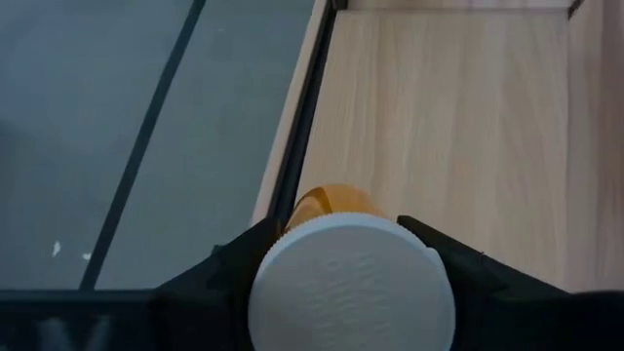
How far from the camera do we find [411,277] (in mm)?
65

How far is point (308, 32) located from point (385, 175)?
0.615ft

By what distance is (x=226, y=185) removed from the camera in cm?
123.5

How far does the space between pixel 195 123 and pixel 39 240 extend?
840 millimetres

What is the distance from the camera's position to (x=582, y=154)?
0.866 ft

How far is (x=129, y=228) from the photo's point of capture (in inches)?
50.07

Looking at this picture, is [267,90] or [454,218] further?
[267,90]

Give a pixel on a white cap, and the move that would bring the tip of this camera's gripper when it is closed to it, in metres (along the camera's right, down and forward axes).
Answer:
[352,283], offset (-0.002, 0.003, -0.044)

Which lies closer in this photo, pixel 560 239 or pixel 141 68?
pixel 560 239

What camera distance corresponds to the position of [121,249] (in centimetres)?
125.3

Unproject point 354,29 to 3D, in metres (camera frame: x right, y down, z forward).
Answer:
(0.037, -0.139, 0.293)

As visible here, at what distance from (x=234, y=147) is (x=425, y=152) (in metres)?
1.113

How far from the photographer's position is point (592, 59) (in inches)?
11.17

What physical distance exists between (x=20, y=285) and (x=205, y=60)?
1.223 metres

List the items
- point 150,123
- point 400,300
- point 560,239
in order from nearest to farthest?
1. point 400,300
2. point 560,239
3. point 150,123

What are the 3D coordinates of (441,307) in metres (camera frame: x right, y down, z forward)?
(0.026, 0.027, 0.066)

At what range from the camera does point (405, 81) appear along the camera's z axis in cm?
26.7

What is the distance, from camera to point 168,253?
1207 mm
